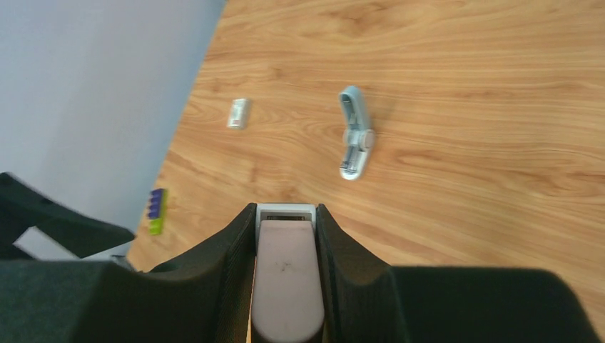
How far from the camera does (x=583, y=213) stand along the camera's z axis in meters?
0.245

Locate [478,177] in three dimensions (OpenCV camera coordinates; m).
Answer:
(0.175, 0.008, 0.299)

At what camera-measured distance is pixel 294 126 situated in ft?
1.570

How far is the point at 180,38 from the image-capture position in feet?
2.443

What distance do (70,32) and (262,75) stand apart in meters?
0.393

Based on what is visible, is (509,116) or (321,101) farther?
(321,101)

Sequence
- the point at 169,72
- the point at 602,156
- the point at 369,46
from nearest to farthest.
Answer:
the point at 602,156 → the point at 369,46 → the point at 169,72

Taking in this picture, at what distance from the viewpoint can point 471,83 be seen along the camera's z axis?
12.92 inches

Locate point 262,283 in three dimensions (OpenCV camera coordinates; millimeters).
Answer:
(-11, 35, 95)

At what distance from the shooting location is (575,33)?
28.2cm

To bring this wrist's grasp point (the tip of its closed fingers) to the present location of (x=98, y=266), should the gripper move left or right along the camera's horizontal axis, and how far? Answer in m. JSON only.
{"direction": "left", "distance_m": 0.016}

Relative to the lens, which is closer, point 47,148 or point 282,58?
point 282,58

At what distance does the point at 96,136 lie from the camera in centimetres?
66.4

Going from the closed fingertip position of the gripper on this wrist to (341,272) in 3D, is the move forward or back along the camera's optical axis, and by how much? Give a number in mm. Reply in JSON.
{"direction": "back", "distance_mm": 78}

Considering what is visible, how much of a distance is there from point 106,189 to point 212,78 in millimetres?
351

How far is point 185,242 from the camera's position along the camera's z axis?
57.2cm

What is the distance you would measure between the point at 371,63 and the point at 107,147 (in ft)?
1.966

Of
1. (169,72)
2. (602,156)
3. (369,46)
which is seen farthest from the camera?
(169,72)

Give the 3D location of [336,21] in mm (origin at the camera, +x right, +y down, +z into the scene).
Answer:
(58, -236, 486)

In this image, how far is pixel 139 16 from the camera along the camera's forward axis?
672 mm

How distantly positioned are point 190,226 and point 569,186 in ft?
1.799

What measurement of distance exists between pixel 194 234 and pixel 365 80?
15.68 inches

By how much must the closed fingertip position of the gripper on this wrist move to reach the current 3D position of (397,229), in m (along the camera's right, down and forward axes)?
(0.112, 0.046, 0.186)

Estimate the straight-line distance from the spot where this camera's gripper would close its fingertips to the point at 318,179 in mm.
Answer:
273

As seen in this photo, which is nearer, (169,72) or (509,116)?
(509,116)

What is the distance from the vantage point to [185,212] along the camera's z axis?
23.65 inches

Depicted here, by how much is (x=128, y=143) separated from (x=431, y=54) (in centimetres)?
66.2
